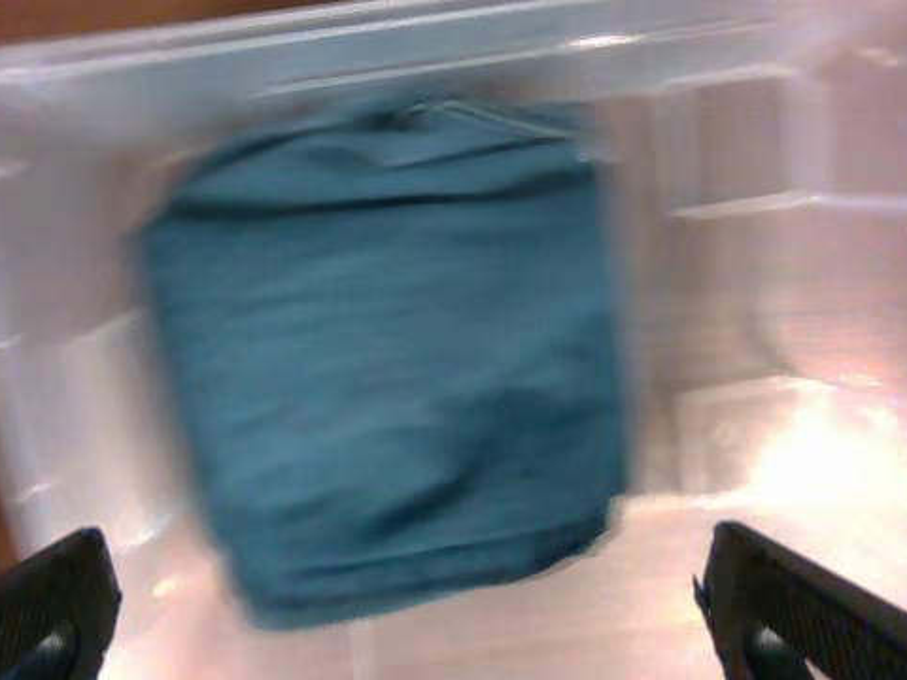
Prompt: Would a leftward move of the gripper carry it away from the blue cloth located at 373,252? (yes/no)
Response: no

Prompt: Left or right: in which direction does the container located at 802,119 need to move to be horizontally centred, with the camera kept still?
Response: left

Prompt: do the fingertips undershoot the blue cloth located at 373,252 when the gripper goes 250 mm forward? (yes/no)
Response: no

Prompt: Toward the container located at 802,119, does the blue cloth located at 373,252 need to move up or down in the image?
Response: up

